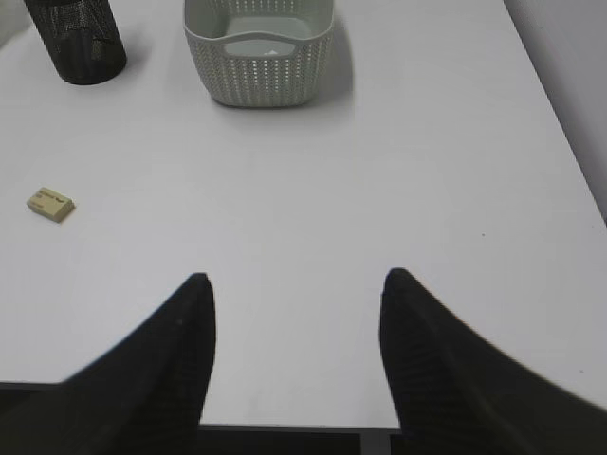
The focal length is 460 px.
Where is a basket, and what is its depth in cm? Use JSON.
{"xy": [260, 51], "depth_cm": 44.5}
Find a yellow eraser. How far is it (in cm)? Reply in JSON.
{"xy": [47, 203], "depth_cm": 39.7}
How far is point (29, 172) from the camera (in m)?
0.432
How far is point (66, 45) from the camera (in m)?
0.476
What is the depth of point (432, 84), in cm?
51.2
